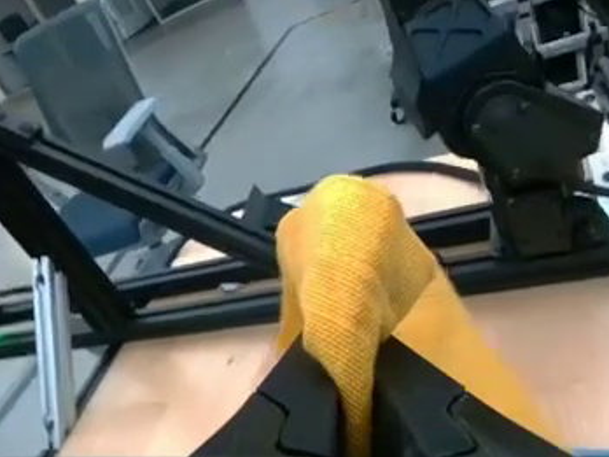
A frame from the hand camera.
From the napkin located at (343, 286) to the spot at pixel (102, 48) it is 2047 mm.
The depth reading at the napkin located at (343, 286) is 86 mm.
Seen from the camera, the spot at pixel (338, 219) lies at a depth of 95 mm.
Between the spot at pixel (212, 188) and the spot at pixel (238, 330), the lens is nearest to the spot at pixel (238, 330).
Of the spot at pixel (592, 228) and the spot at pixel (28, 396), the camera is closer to the spot at pixel (592, 228).
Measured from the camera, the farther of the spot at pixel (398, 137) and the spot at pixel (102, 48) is the spot at pixel (398, 137).
